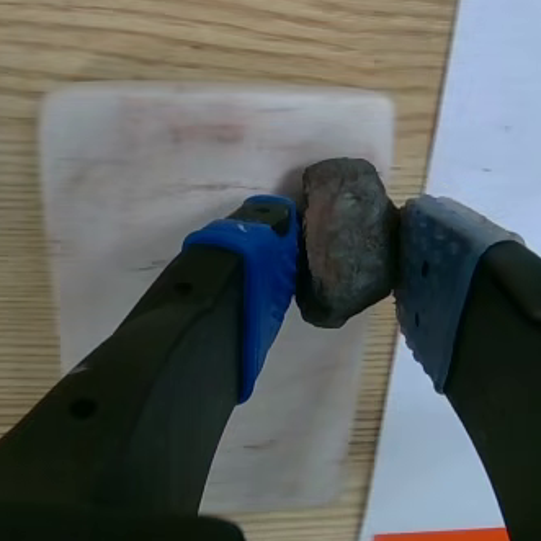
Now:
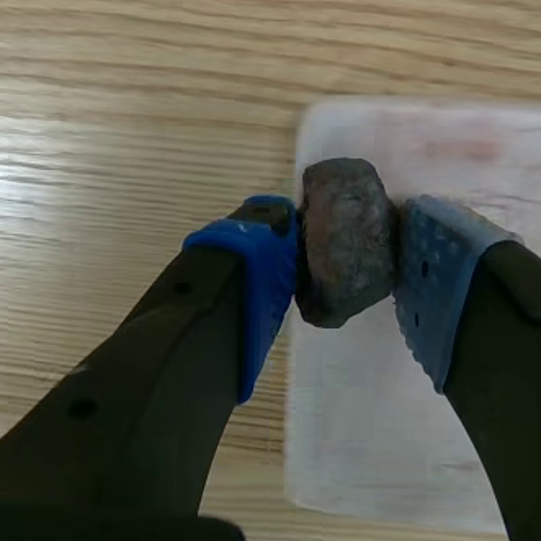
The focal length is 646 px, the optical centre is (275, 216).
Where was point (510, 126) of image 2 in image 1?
[254, 107]
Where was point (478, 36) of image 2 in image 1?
[219, 18]
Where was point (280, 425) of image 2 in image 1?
hidden
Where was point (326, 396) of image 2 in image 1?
hidden
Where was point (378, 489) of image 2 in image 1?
hidden
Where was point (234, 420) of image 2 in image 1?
hidden
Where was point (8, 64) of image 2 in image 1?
out of view
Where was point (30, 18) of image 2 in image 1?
out of view
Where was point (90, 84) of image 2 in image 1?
out of view
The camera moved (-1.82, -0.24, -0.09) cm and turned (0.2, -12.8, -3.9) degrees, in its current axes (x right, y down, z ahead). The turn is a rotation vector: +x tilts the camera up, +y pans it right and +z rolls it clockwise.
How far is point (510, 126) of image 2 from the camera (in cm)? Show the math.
In image 1: (254, 107)
Lens distortion: small
Without the rotation = (254, 107) rotated by (-0.2, 12.8, 3.9) degrees = (407, 111)
Parallax in x = 407 − 510 = -103 px
Pixels from centre = 407 − 275 = 132 px
Depth = (focal length × move right − pixels from centre × move ahead) / parallax = (646 × (-1.82) − 132 × (-0.09)) / (-103) = (-1175.72 − (-11.88)) / (-103) = -1163.84 / (-103) = 11.3 cm
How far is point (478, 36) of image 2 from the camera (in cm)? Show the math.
In image 1: (219, 18)
Lens distortion: small
Without the rotation = (219, 18) rotated by (-0.2, 12.8, 3.9) degrees = (378, 20)
Parallax in x = 378 − 478 = -100 px
Pixels from centre = 378 − 275 = 103 px
Depth = (focal length × move right − pixels from centre × move ahead) / parallax = (646 × (-1.82) − 103 × (-0.09)) / (-100) = (-1175.72 − (-9.27)) / (-100) = -1166.45 / (-100) = 11.7 cm
